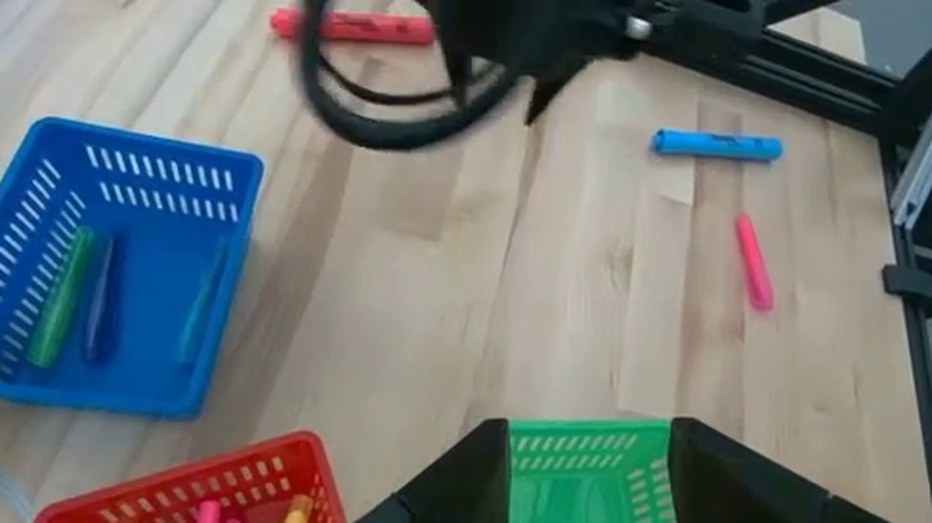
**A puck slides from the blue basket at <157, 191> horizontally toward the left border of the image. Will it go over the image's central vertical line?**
no

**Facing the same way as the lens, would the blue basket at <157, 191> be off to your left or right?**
left

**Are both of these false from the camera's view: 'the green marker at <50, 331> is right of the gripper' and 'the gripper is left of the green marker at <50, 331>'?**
yes

